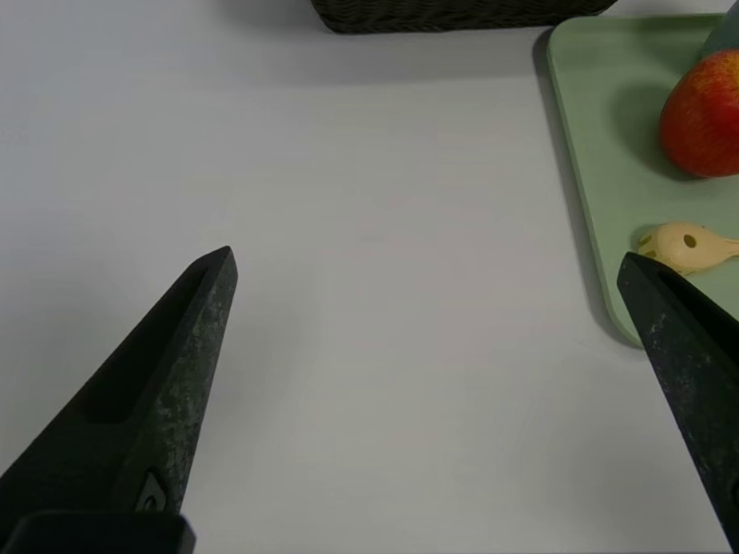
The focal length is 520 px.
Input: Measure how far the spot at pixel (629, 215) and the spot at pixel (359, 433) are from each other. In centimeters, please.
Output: 23.5
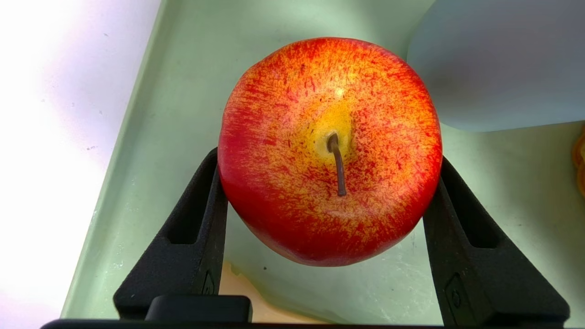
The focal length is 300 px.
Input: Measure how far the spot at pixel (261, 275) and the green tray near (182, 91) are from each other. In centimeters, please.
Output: 10.6
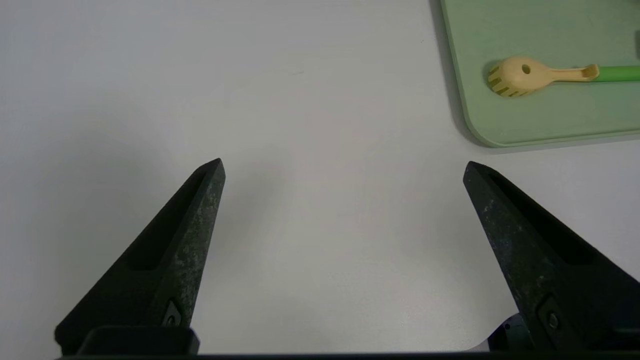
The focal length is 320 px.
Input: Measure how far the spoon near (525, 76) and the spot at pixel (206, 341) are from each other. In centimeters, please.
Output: 35.6
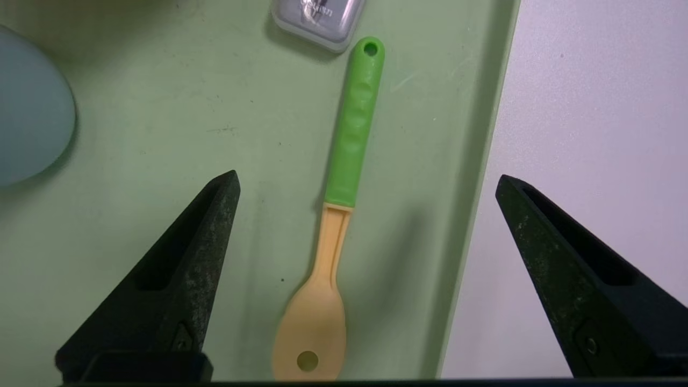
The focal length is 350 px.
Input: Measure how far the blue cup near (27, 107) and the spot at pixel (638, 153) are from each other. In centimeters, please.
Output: 27.1
